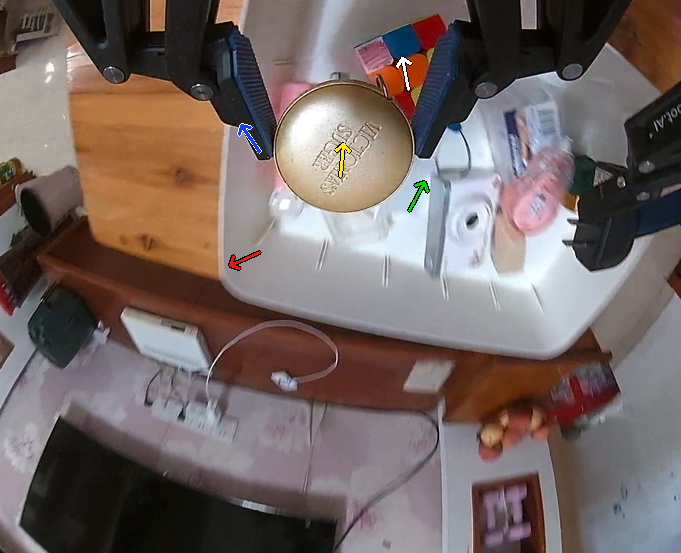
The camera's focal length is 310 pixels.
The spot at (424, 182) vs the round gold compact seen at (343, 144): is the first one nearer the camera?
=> nope
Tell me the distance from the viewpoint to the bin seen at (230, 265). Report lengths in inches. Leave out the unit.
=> 8.4
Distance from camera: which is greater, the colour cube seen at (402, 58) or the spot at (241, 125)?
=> colour cube seen at (402, 58)
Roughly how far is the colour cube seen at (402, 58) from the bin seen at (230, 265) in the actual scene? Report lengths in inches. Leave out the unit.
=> 6.9
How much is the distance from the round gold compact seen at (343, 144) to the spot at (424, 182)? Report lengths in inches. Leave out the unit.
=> 5.0
